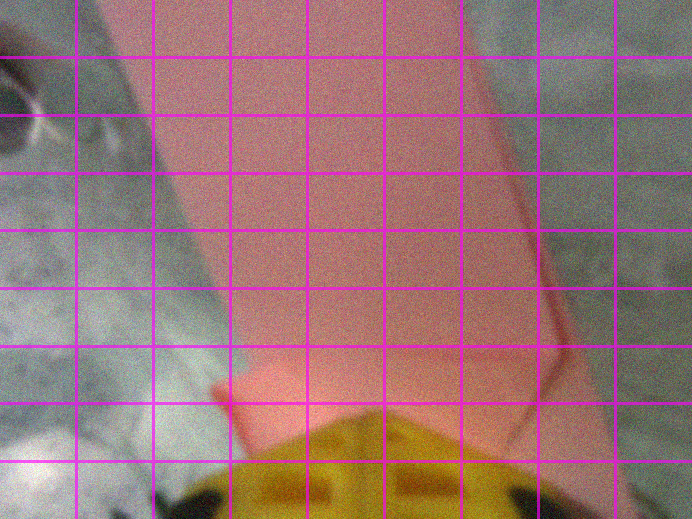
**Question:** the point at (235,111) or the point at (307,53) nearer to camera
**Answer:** That would be the point at (307,53).

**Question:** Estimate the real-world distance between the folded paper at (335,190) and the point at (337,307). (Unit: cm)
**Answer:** My estimate is 2.5 centimeters.

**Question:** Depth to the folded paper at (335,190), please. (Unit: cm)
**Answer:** I'd say 8.1 centimeters.

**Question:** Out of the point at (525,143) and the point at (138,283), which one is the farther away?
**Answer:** I think the point at (138,283).

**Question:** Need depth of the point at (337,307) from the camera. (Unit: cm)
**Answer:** About 9.3 centimeters from the camera.

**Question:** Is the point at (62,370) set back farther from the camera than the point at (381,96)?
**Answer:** Yes.

